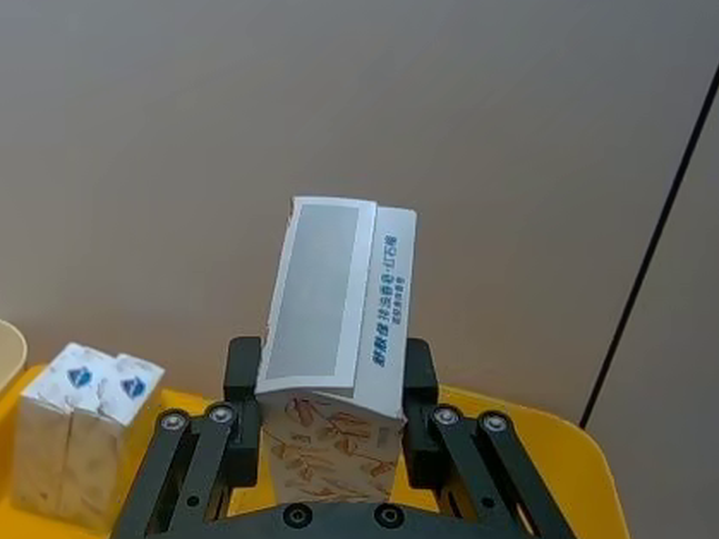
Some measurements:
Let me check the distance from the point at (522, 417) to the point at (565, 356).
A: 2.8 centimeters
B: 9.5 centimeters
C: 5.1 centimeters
C

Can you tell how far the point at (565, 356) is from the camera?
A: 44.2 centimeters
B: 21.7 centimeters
A

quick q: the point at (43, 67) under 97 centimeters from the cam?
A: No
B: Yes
B

